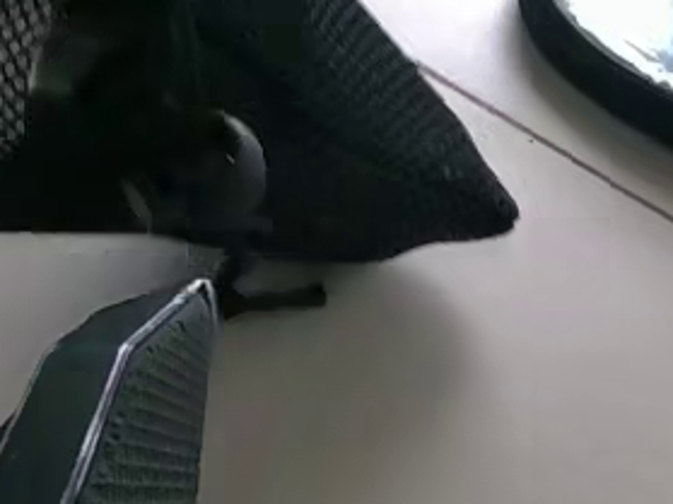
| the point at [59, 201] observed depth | 15.7 cm |
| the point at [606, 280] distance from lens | 25.0 cm |
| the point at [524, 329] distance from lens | 23.4 cm |
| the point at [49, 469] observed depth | 6.5 cm |
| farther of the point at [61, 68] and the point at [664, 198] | the point at [664, 198] |
